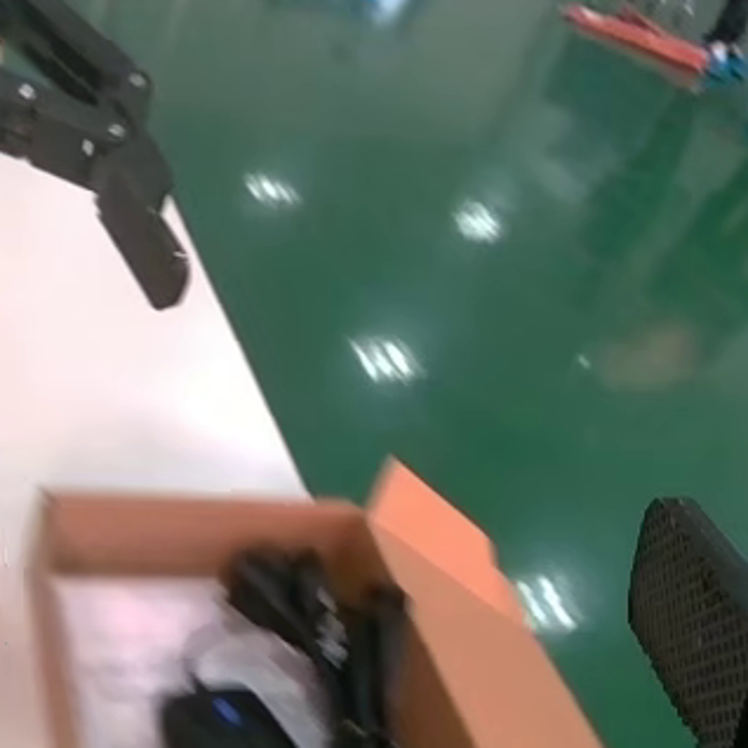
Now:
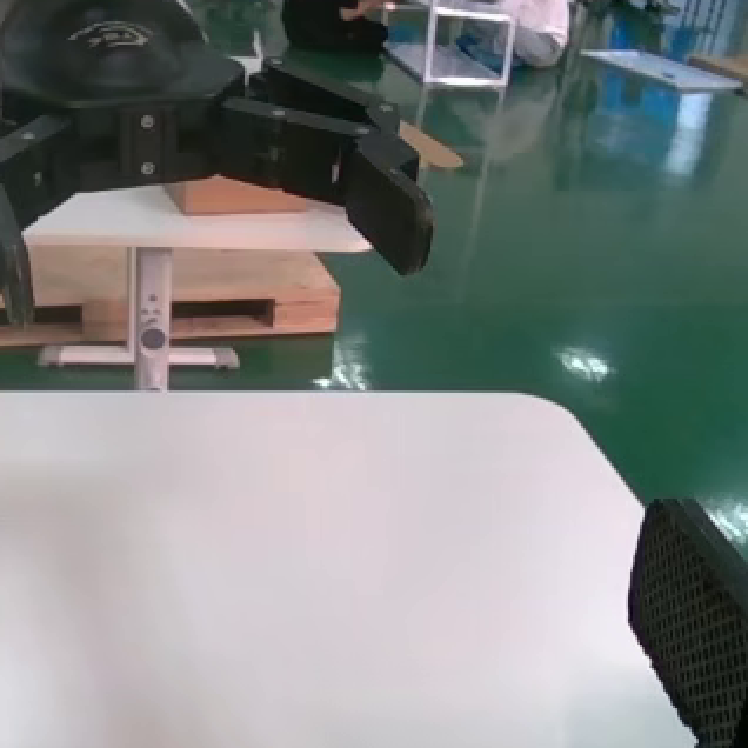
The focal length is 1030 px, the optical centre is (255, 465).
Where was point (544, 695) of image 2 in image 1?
[55, 444]
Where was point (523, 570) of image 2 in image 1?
[66, 322]
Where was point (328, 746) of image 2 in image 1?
out of view
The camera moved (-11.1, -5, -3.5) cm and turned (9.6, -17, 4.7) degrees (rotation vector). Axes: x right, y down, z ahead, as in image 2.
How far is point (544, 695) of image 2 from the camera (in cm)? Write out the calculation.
Match in image 1: (55, 444)
Lens distortion: small
Corrected for the turn = (55, 444) rotated by (-9.6, 17, -4.7) degrees = (369, 622)
Disparity in x = 369 - 544 = -175 px
Pixels from centre = 369 - 255 = 114 px
Depth = (focal length · move right - pixels from centre · move ahead) / disparity = (1030 · (-11.1) - 114 · (-3.5)) / (-175) = (-11433 - (-399)) / (-175) = -11034 / (-175) = 63.1 cm
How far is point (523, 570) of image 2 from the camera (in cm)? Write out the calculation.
Match in image 1: (66, 322)
Lens distortion: small
Corrected for the turn = (66, 322) rotated by (-9.6, 17, -4.7) degrees = (371, 500)
Disparity in x = 371 - 523 = -152 px
Pixels from centre = 371 - 255 = 116 px
Depth = (focal length · move right - pixels from centre · move ahead) / disparity = (1030 · (-11.1) - 116 · (-3.5)) / (-152) = (-11433 - (-406)) / (-152) = -11027 / (-152) = 72.5 cm
